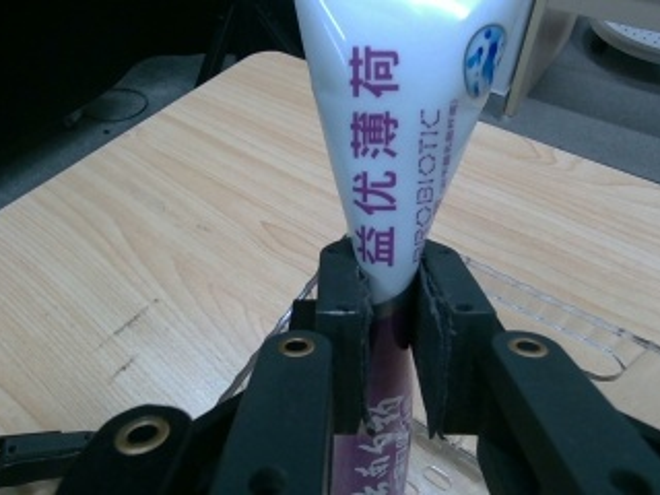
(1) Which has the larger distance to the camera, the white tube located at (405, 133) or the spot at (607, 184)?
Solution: The spot at (607, 184).
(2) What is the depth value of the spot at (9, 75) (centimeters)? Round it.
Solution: Approx. 123 centimeters.
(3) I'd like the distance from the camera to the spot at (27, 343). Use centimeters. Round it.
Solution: Approx. 24 centimeters.
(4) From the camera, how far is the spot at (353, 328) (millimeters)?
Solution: Approx. 77 millimeters.
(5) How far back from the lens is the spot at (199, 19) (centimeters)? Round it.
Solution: Approx. 152 centimeters.
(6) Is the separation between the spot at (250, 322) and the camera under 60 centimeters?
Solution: Yes.
